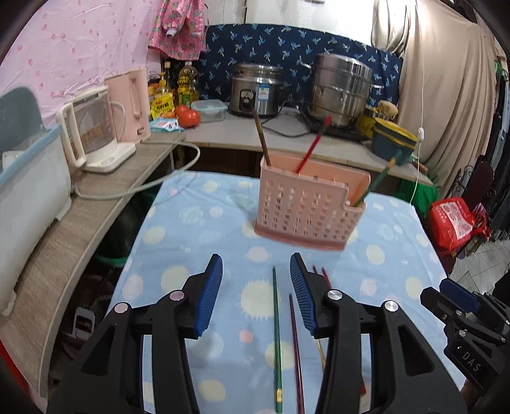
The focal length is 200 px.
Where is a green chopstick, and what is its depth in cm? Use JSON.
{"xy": [277, 361], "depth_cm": 20.2}
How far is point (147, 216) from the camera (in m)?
0.388
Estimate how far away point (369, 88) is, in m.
0.637
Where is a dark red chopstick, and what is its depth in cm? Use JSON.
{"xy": [296, 365], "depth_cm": 19.7}
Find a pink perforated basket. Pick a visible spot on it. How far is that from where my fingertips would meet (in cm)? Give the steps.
Where the fingertips would meet: at (255, 257), depth ≈ 13.1 cm
Pink perforated basket: at (305, 209), depth ≈ 31.1 cm
Forward = object depth - fingertip depth = 31.1 - 13.1 = 18.0 cm
Right of the fingertips ≈ 8.1 cm
Down from the fingertips ≈ -3.1 cm
Straight-line distance = sqrt(forward^2 + right^2 + down^2) = sqrt(18.0^2 + 8.1^2 + (-3.1)^2) = 20.0 cm
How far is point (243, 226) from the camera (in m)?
0.392
